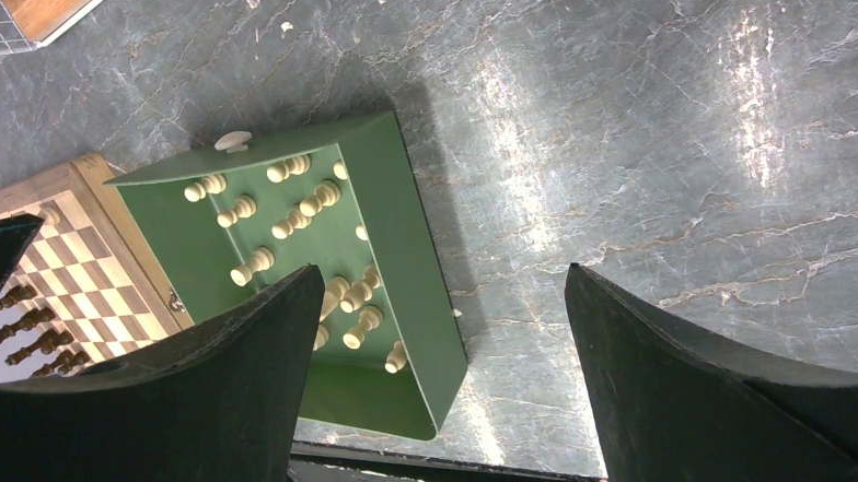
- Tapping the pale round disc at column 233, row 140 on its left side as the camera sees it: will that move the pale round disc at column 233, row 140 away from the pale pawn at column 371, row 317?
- No
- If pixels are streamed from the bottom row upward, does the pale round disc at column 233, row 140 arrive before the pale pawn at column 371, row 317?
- No
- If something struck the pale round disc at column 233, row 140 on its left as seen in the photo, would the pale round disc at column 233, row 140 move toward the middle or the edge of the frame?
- The middle
